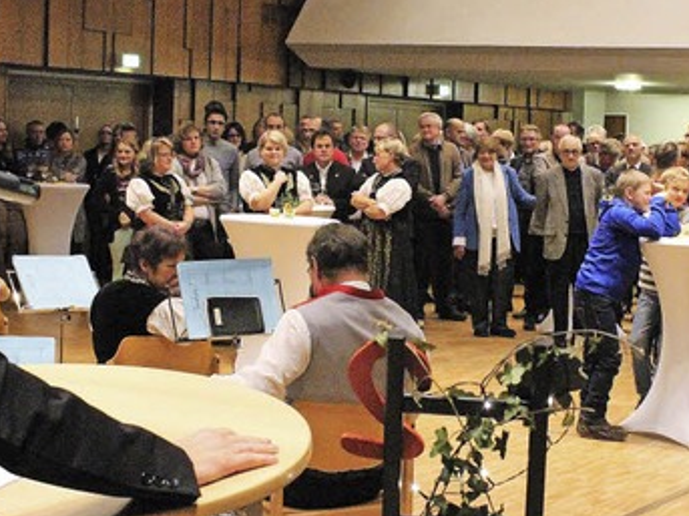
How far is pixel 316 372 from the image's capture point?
4.07 meters

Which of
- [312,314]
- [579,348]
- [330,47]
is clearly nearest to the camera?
[579,348]

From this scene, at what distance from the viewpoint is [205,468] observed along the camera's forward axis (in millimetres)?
1663

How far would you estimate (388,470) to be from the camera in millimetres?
3045

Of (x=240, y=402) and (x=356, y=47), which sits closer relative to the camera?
(x=240, y=402)

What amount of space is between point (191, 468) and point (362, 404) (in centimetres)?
216

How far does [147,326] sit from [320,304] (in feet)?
4.28

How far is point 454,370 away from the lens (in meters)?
9.09

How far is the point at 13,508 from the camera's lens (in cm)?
162

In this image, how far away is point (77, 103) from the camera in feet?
47.5

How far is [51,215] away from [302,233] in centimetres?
437

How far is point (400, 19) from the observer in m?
16.1

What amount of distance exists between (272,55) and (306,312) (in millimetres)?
12467

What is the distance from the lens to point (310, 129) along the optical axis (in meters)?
12.6

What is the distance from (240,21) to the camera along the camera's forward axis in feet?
52.1

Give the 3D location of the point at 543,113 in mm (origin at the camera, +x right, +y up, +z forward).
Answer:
(2777, 2019, 22023)

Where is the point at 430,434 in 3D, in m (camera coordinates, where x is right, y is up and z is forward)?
(0.39, -0.80, 7.19)

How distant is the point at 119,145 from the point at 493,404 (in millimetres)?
8229

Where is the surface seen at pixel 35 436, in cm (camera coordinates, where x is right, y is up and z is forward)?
(-29, -17, 149)

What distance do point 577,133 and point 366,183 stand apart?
411cm

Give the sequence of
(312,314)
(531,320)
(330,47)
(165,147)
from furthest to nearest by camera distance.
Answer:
(330,47) → (531,320) → (165,147) → (312,314)

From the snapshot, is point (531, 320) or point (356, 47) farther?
point (356, 47)

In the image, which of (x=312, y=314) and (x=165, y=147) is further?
(x=165, y=147)
